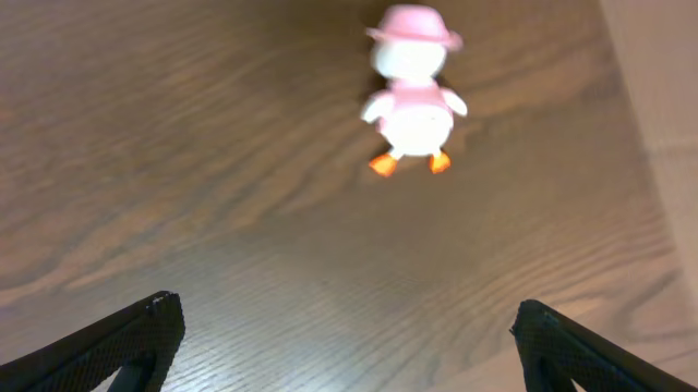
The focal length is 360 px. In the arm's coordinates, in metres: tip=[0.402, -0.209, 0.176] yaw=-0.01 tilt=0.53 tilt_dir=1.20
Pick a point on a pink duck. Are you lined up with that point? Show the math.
Pink duck: pixel (412, 108)
Where the gripper would land: (298, 253)
Gap right in the image ≈ 0.074 m
Gap up in the image ≈ 0.105 m
Image right, in the arm's axes = (cos(yaw), sin(yaw)) = (cos(-0.01), sin(-0.01)) = (1.000, -0.010)
Image up, in the arm's axes = (-sin(yaw), cos(yaw)) = (0.010, 1.000)
Move = gap right × image right + gap up × image up = 0.074 × (1.000, -0.010) + 0.105 × (0.010, 1.000) = (0.075, 0.104) m
Goal = tip + move = (0.402, -0.209) + (0.075, 0.104) = (0.477, -0.105) m
Distance to move = √(0.075² + 0.104²) = 0.128 m
Lined up (within 0.02 m)? 0.128 ≥ 0.02, so no
